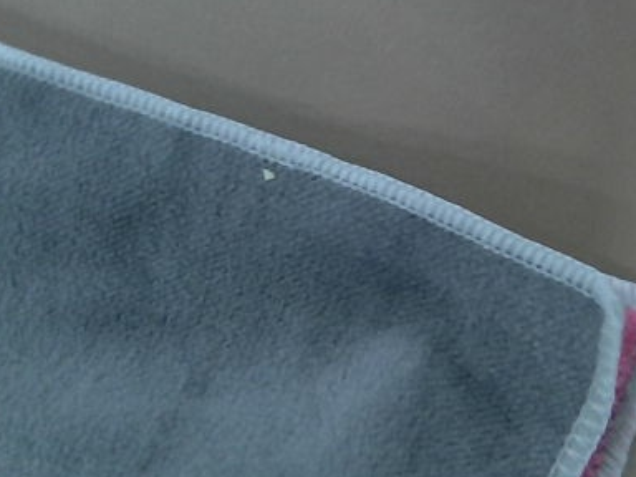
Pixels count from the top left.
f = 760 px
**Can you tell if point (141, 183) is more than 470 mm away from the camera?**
no

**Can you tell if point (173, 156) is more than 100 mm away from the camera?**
yes

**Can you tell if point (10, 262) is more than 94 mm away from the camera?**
yes

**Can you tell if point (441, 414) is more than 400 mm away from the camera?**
no

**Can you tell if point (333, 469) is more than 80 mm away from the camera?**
yes

